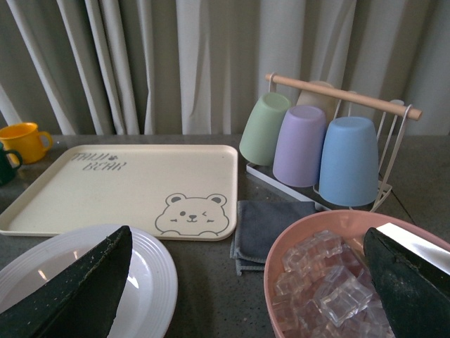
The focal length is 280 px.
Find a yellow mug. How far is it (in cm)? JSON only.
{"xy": [24, 141], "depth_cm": 57.5}
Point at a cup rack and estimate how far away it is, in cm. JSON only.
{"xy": [345, 94], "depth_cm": 42.0}
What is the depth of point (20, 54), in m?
0.620
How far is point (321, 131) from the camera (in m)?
0.379
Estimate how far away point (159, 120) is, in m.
0.693
